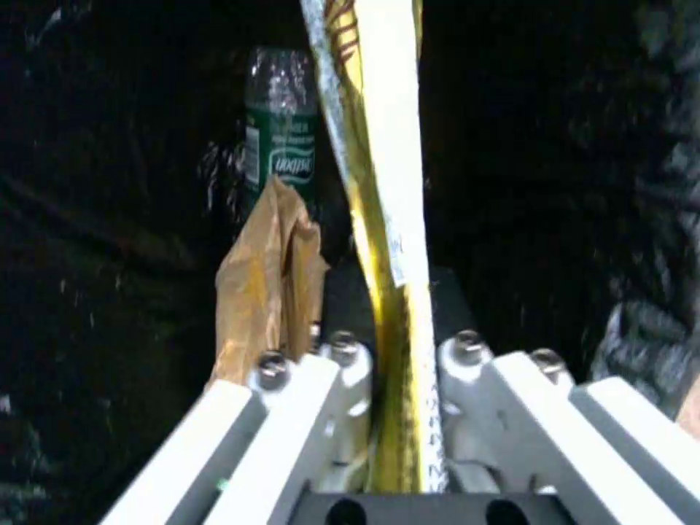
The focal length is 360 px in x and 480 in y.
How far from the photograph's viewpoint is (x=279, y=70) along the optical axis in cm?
25.3

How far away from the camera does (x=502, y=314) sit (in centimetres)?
20.4

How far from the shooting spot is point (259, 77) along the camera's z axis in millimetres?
254
